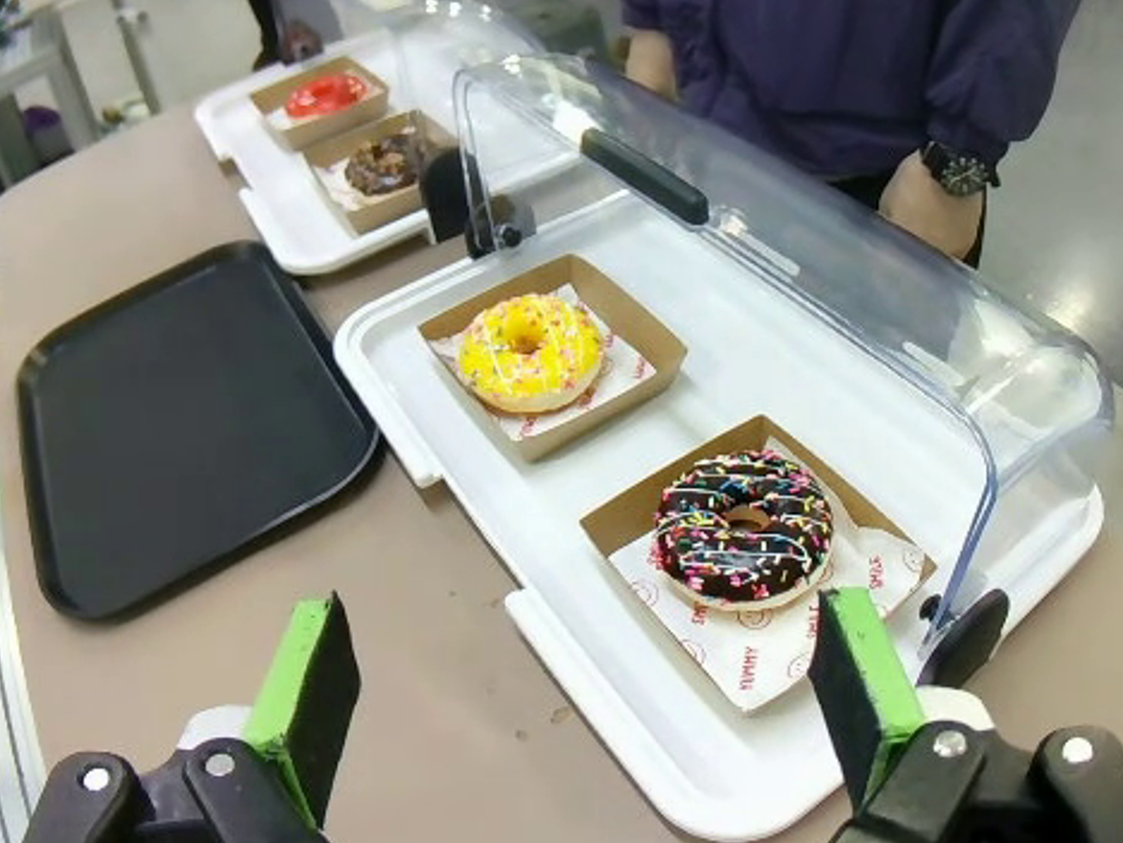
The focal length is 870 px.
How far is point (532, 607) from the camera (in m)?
0.421
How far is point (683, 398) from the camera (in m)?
0.554
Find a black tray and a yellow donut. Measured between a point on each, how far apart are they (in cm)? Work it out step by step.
Black tray: at (192, 417), depth ≈ 57.7 cm
Yellow donut: at (532, 350), depth ≈ 56.0 cm
Gap in the image plane ≈ 26.3 cm
Depth gap = 57.7 − 56.0 = 1.7 cm
Total distance = √(gap in the image plane² + depth gap²) = √(26.3² + 1.7²) = 26.4 cm
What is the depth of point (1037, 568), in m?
0.411
